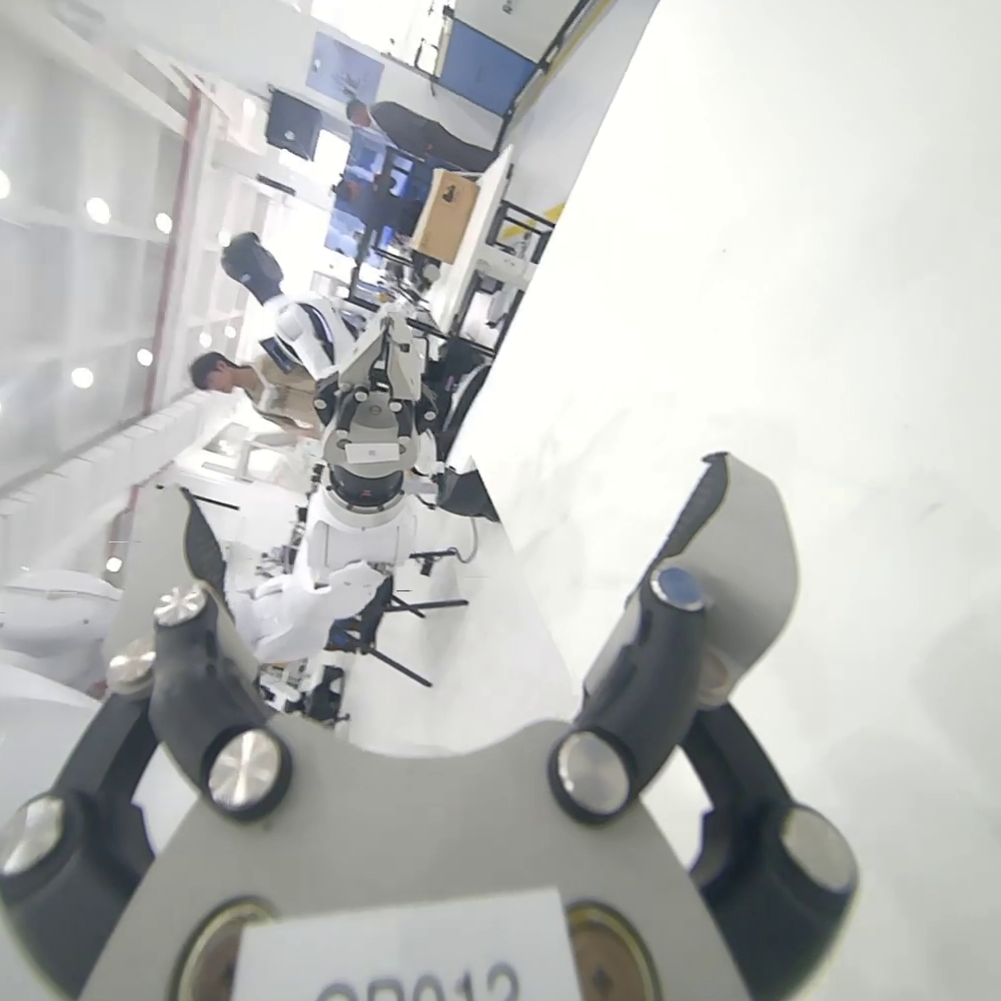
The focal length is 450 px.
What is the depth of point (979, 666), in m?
0.124
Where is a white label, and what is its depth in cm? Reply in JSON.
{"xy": [497, 954], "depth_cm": 4.2}
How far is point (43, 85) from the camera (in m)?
3.255
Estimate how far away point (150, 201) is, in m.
4.355
